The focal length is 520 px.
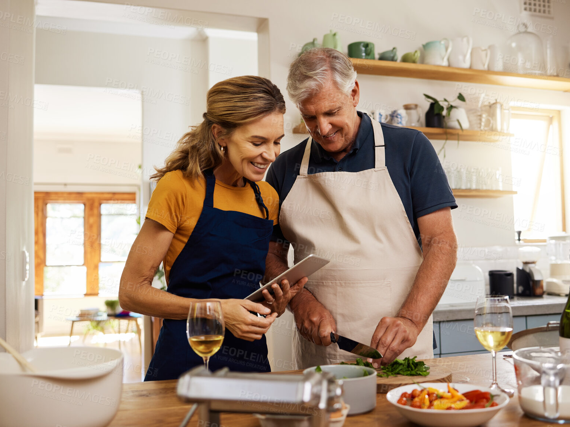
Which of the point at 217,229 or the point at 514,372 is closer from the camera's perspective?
the point at 514,372

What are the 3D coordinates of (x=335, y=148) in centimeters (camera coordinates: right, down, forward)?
(17, -23, 182)

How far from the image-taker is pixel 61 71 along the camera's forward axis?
4.91m

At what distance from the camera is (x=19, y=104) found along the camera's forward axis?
284 centimetres

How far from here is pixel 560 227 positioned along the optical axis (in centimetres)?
423

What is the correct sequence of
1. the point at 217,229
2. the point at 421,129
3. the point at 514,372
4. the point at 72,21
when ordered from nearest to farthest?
the point at 514,372 < the point at 217,229 < the point at 421,129 < the point at 72,21

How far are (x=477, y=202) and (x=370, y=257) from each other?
2.34 m

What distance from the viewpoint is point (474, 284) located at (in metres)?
3.16

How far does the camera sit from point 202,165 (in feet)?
5.29

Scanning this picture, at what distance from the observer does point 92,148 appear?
9507 millimetres

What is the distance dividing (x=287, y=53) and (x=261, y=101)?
1931mm

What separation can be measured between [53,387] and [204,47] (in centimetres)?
480

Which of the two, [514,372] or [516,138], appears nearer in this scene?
[514,372]

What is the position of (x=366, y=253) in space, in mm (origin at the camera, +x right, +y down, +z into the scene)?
(272, 134, 1745)

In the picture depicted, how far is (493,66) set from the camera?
373cm

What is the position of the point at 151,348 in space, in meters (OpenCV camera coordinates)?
(-1.26, 1.28, 4.97)

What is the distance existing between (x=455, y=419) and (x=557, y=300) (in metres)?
2.72

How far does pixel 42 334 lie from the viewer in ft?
30.3

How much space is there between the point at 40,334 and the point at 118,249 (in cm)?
194

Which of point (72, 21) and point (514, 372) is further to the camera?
point (72, 21)

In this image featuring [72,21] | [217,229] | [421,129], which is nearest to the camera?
[217,229]

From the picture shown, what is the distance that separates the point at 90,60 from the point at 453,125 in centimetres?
341

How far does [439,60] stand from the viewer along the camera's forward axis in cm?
354
